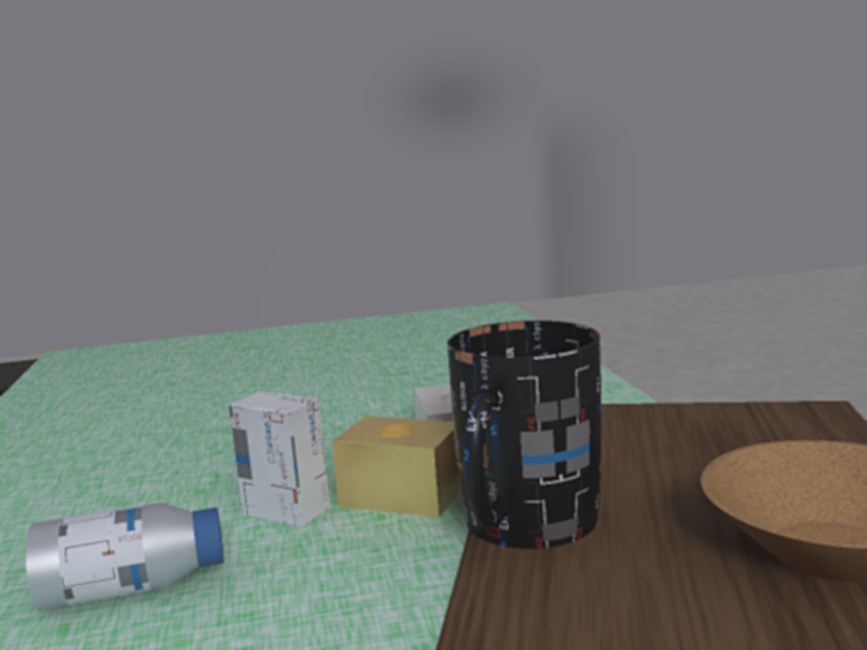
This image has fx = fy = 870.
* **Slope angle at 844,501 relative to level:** 43 deg
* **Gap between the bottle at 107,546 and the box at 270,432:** 4.9 cm
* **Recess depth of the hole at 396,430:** 0.5 cm
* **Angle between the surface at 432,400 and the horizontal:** 1 deg
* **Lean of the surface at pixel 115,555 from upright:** 21 deg
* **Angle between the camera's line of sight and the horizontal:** 13 deg
